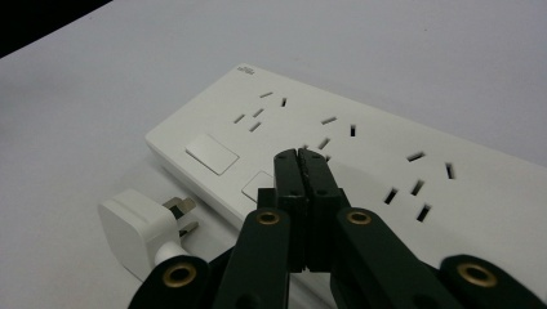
Prompt: In image coordinates, is the white power strip located right or left of the white plug?
Response: Right.

Prompt: Horizontal direction for moving the rocker switch to the white power strip? (left/right)
Response: Right.

Prompt: Is the 1 in finger gap wide enough to fit the rocker switch? Reply YES or NO.
Response: YES.

Prompt: If the white plug is your reference, is the white power strip up or down in this image?
Response: Up.

Prompt: With respect to the image's vertical axis, is the white plug displaced down or up from the rocker switch?
Response: Down.

